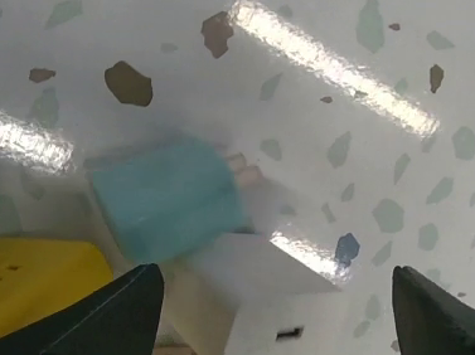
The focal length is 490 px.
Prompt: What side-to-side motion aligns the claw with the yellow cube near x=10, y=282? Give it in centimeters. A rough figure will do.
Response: left 8

